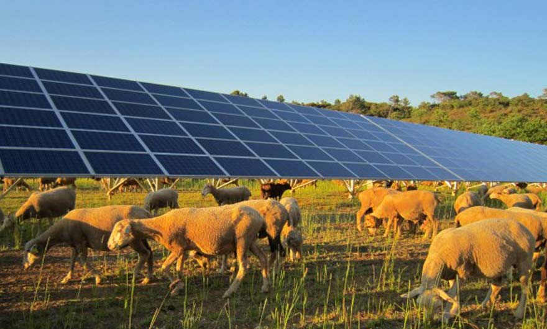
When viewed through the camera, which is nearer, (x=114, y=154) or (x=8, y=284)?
(x=8, y=284)

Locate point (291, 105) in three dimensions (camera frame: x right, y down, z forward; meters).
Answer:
(0.94, -3.13, 24.16)

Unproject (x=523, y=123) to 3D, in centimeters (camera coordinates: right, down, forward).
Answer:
(3348, -545, 6069)

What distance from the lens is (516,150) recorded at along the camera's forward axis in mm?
34531

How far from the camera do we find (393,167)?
60.1ft

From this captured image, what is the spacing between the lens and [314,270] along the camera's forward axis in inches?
353

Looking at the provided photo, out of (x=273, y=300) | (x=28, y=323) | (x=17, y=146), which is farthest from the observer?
(x=17, y=146)

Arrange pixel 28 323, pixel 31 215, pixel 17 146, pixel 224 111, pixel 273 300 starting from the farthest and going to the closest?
1. pixel 224 111
2. pixel 31 215
3. pixel 17 146
4. pixel 273 300
5. pixel 28 323

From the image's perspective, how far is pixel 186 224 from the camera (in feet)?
23.7

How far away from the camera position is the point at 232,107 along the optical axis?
19.4m

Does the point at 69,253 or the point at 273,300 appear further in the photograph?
the point at 69,253

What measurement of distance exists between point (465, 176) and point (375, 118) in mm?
9622

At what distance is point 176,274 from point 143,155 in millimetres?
4369

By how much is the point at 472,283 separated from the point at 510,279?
78cm

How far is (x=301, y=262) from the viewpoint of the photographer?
960cm

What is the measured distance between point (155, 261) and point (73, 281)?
1953 millimetres

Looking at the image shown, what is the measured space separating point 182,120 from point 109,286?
8423 mm

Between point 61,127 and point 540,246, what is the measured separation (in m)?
11.3

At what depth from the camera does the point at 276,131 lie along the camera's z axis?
17.9 meters

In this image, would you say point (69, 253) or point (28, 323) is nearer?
point (28, 323)

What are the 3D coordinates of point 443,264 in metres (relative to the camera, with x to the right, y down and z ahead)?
(2.19, 1.29, 5.85)

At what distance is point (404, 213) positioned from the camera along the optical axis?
41.1 ft

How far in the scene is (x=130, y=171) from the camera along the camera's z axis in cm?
1054
